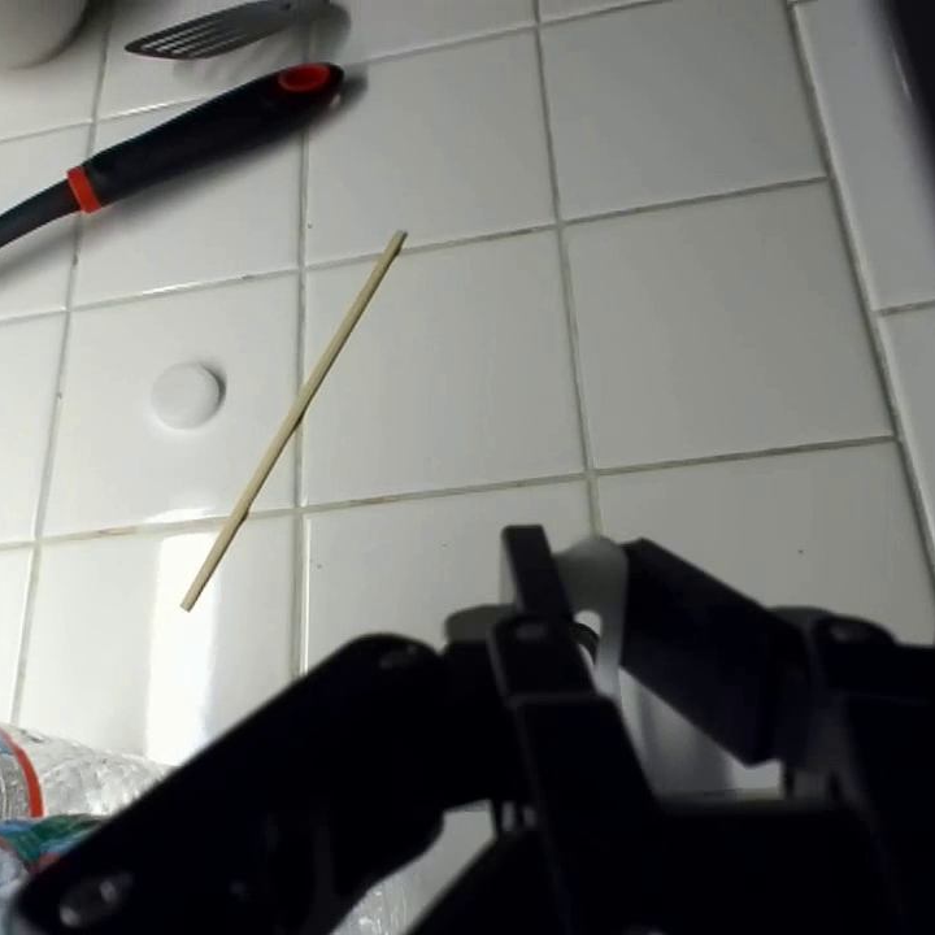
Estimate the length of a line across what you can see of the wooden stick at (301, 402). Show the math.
True size ≈ 18.1 cm
Edges: (183, 609), (400, 231)
Size in the image = √((400 − 183)² + (609 − 231)²) = 436 px
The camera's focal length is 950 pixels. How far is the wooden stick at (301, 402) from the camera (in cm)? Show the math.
Depth = focal length × true size ÷ size in the image = 950 × 18.1 ÷ 436 = 39.4 cm
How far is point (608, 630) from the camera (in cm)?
15.4
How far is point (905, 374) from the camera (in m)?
0.330
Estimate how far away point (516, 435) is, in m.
0.358
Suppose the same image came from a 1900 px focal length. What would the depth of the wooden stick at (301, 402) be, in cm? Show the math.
Depth = focal length × true size ÷ size in the image = 1900 × 18.1 ÷ 436 = 78.9 cm
